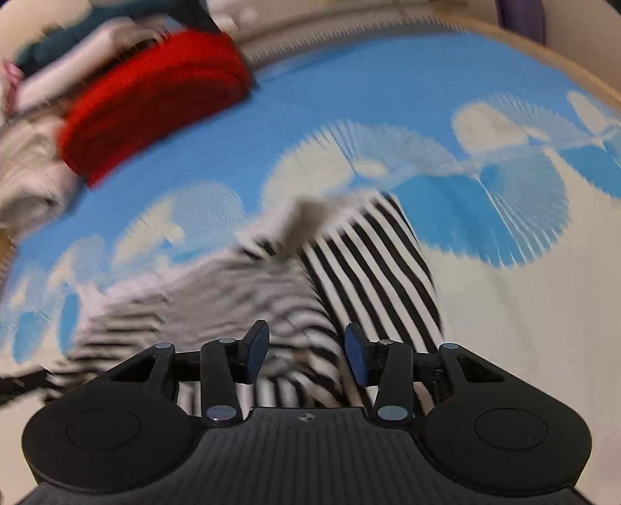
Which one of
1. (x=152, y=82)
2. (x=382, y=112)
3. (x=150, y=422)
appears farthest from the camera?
(x=152, y=82)

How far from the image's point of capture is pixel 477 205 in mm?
288

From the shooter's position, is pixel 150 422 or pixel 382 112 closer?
pixel 150 422

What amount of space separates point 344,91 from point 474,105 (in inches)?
10.68

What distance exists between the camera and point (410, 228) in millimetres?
284

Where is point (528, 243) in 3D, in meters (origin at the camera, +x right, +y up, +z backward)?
(0.229, 0.021, -0.242)

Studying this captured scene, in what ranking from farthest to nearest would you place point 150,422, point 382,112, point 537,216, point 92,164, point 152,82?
point 92,164
point 152,82
point 382,112
point 537,216
point 150,422

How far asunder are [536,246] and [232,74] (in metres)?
0.72

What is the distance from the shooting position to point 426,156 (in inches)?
14.01

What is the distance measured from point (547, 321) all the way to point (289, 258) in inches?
10.00

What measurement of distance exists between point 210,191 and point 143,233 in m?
0.14

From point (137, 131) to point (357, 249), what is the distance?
2.291ft

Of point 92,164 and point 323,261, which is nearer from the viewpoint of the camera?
point 323,261

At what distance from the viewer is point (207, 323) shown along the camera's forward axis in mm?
244

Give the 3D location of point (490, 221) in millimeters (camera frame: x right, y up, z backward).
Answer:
(196, 46, -271)

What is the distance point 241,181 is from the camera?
442 mm

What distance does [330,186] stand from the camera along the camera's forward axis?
0.37m

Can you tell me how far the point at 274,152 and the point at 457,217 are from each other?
31.2 centimetres

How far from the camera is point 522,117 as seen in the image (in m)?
0.35

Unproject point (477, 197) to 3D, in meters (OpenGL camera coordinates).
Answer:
(0.196, 0.078, -0.295)

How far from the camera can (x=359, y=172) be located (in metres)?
0.37

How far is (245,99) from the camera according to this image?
668mm

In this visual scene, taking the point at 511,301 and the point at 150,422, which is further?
the point at 511,301
